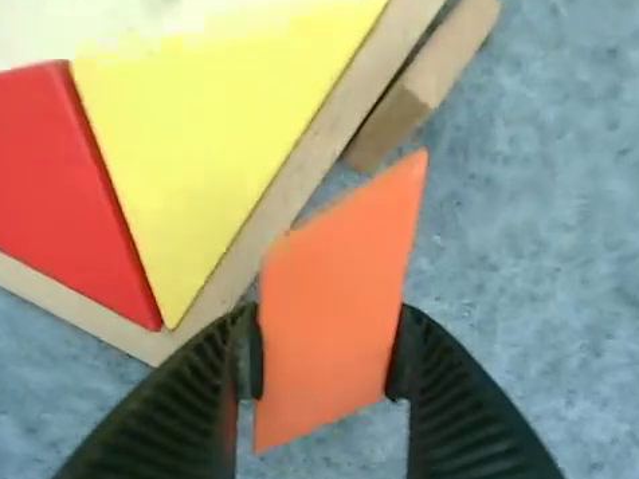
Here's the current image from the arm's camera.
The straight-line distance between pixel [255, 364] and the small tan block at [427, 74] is 2.5 inches.
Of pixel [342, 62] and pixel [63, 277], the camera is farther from pixel [63, 277].
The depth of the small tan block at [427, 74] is 4.6 inches.
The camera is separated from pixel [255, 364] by 4.5 inches.
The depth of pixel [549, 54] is 5.1 inches.
